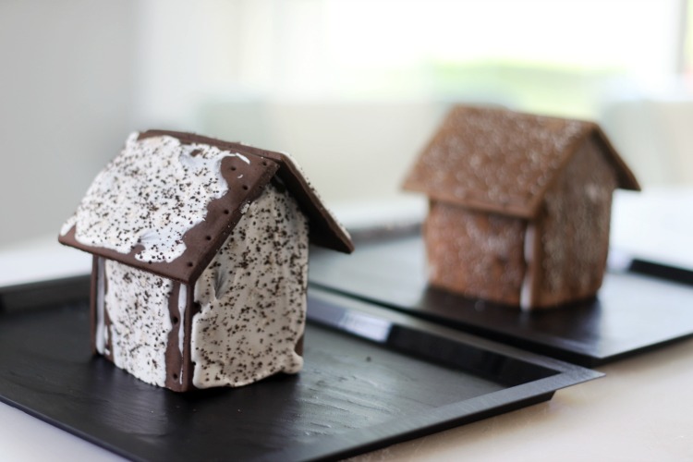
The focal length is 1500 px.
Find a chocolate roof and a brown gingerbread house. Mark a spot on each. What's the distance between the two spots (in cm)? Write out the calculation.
Chocolate roof: pixel (227, 208), depth ≈ 82.6 cm
Brown gingerbread house: pixel (200, 261), depth ≈ 81.1 cm
Offset in the image plane ≈ 3.2 cm
Depth offset = 82.6 - 81.1 = 1.5 cm
Total distance = √(offset in the image plane² + depth offset²) = √(3.2² + 1.5²) = 3.5 cm
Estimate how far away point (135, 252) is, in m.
0.84
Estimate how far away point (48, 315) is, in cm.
99.2
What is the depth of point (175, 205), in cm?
84.5
